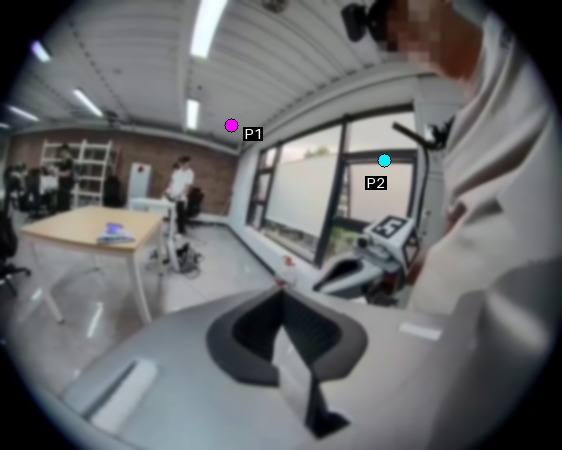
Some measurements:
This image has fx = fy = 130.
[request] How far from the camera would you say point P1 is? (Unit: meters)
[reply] about 2.89 meters
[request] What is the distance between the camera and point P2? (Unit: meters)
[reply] about 1.19 meters
